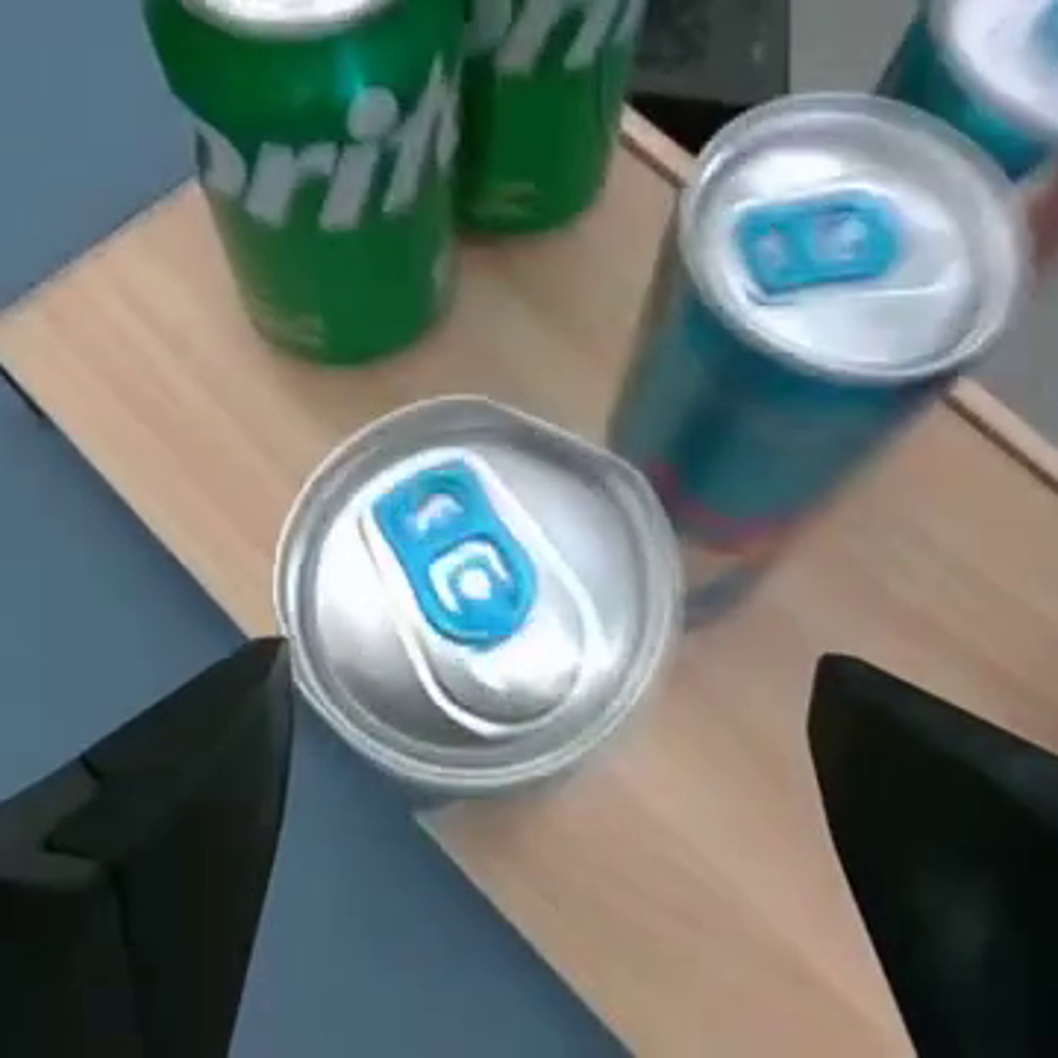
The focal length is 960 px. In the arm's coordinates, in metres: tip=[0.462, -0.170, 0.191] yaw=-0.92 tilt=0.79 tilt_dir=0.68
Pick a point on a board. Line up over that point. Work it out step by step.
Board: at (160, 336)
Going straight down, the gripper lands at: (536, 842)
Error right in the picture ≈ -0.109 m
Error up in the picture ≈ 0.142 m
Picture right, in the arm's axes = (cos(yaw), sin(yaw)) = (cos(-0.92), sin(-0.92)) = (0.606, -0.796)
Picture up, in the arm's axes = (-sin(yaw), cos(yaw)) = (0.796, 0.606)
Move = error right · picture right + error up · picture up = -0.109 · (0.606, -0.796) + 0.142 · (0.796, 0.606) = (0.047, 0.173) m
Target = tip + move = (0.462, -0.170) + (0.047, 0.173) = (0.509, 0.003) m
Length of the move = √(0.047² + 0.173²) = 0.179 m
Lined up already (within 0.02 m)? 0.179 ≥ 0.02, so no
